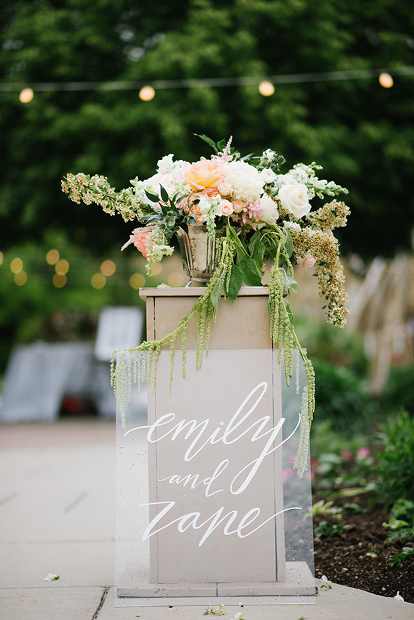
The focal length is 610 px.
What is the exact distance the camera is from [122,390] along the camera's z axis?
2.52m

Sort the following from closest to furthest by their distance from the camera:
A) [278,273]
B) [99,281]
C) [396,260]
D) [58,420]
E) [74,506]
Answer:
[278,273], [74,506], [58,420], [396,260], [99,281]

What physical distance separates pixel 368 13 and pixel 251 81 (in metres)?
2.10

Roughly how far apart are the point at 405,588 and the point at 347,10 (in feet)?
23.9

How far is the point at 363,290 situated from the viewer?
15.2 meters

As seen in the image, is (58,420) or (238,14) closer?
(238,14)

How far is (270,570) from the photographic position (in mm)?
2529

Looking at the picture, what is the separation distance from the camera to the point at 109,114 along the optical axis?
7445mm

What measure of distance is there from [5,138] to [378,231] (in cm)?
554

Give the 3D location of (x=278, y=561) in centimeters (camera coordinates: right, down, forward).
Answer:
(30, 104, 253)

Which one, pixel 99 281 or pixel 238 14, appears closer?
pixel 238 14

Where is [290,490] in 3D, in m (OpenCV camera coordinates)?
(0.35, 0.76, 2.56)

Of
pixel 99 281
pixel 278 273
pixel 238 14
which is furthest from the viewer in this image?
pixel 99 281

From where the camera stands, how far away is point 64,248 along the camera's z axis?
1859cm

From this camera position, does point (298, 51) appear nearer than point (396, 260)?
Yes

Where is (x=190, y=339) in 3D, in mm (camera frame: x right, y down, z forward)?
(-68, 123, 2543)

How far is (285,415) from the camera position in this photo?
100 inches

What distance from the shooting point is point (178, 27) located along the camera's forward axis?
765 cm

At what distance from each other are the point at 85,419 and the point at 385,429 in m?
6.06

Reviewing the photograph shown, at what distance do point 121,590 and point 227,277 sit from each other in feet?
4.49

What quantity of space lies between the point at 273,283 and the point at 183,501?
98 centimetres

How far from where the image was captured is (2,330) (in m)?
20.3

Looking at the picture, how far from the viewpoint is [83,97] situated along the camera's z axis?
26.7 ft
